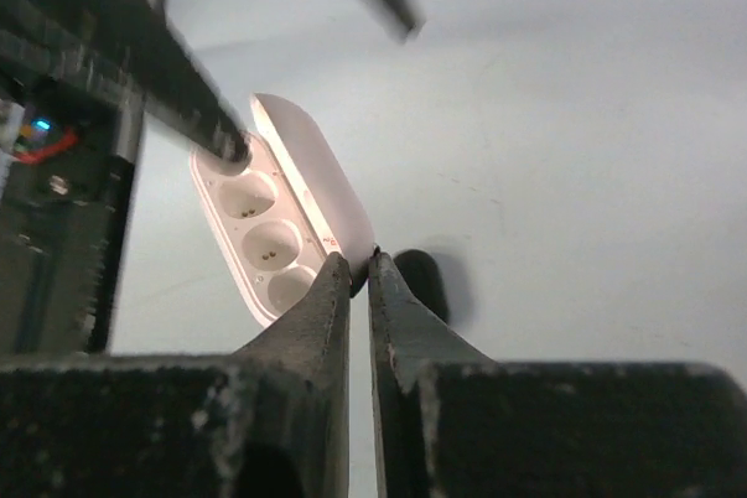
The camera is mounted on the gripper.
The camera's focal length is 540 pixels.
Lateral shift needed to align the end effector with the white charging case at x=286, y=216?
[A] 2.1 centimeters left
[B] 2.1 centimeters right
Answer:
[A] 2.1 centimeters left
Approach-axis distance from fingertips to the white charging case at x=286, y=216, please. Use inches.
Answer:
0.4 inches.
